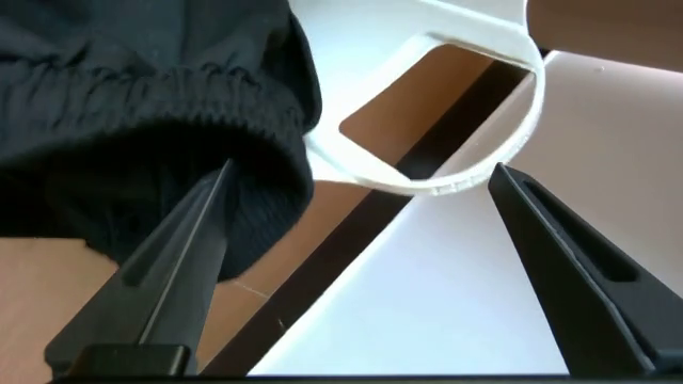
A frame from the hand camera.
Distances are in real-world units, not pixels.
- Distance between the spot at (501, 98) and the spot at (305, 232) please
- Around 475 millimetres, point to point.
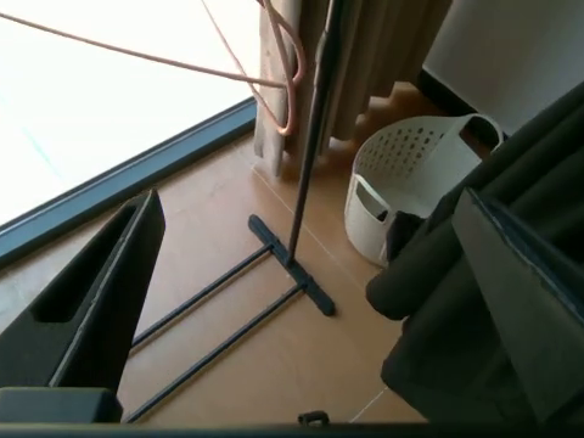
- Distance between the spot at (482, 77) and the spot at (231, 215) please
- Around 1104 millimetres, point to point.
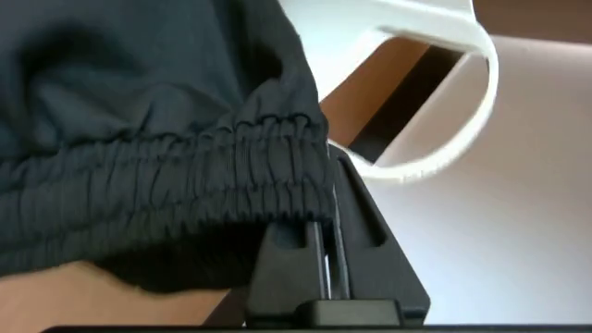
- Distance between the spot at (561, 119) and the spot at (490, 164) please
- Around 132 millimetres, point to point.
